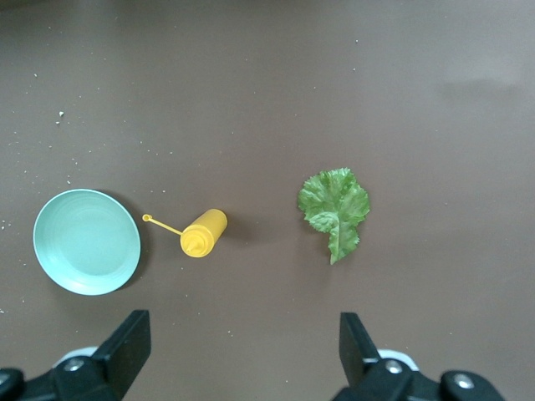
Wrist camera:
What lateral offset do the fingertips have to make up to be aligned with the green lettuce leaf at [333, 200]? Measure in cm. I'd say 12.6 cm to the right.
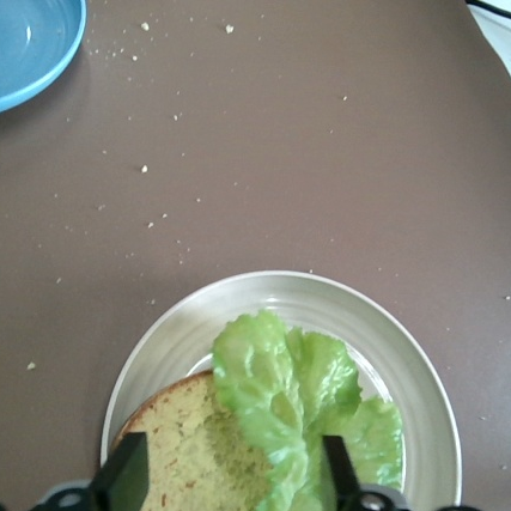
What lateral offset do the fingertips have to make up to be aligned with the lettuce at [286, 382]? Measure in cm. I'd say 2.1 cm to the right.
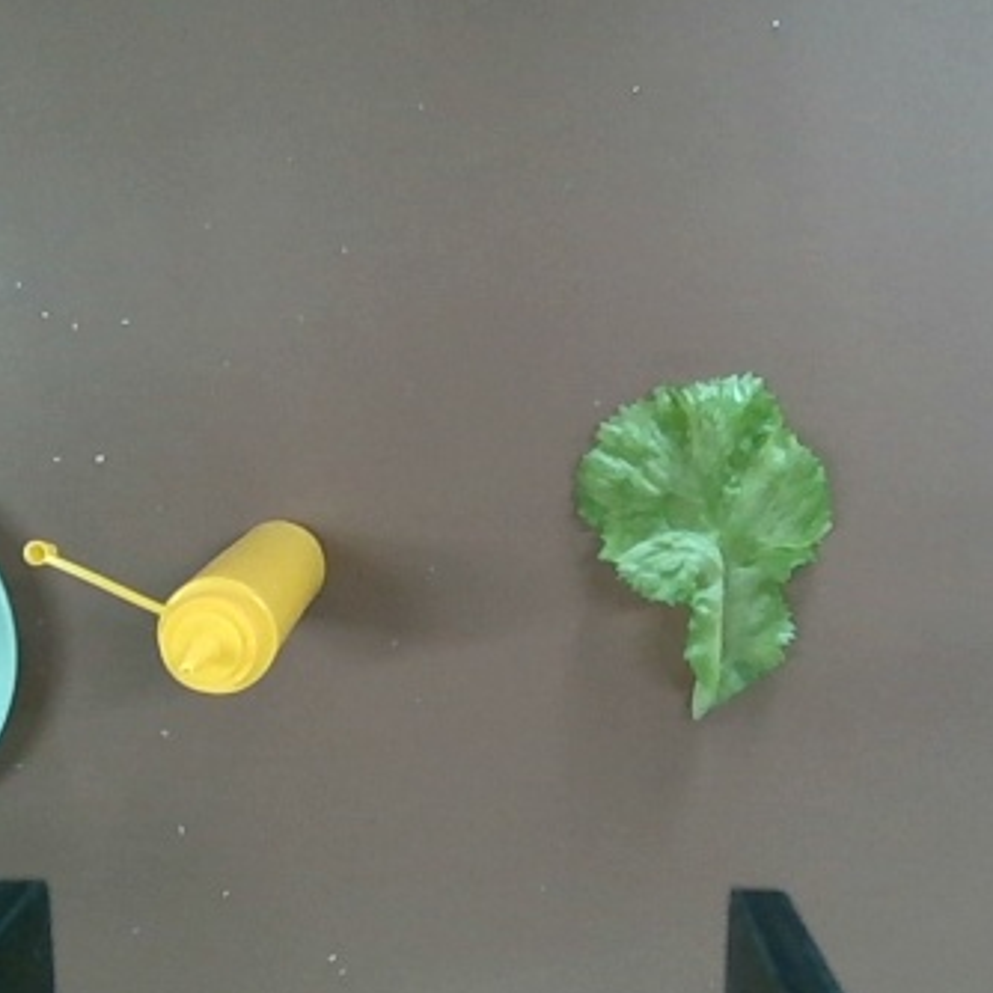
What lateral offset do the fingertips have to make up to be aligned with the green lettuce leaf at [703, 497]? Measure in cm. I'd say 12.6 cm to the right.
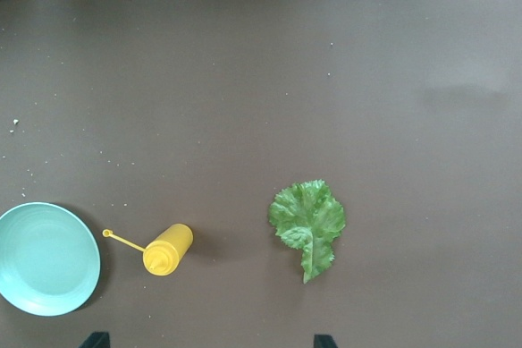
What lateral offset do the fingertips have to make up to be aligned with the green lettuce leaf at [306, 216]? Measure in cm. I'd say 12.6 cm to the right.
